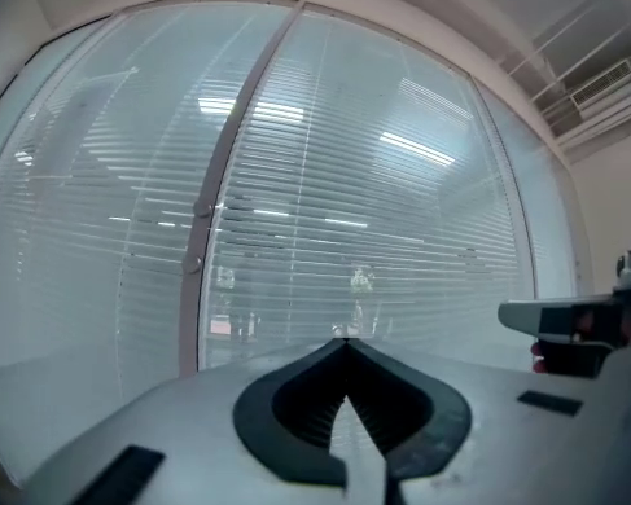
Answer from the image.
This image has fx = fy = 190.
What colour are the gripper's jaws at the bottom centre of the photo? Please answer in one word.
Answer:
Black
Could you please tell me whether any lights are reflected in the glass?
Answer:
Yes, bright strips of light are reflected in the glass.
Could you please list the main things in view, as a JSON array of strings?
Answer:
["glass panels", "window blinds", "metal frame", "pale wall", "ceiling vent", "gripper"]
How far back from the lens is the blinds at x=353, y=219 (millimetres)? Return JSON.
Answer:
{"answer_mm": 418}
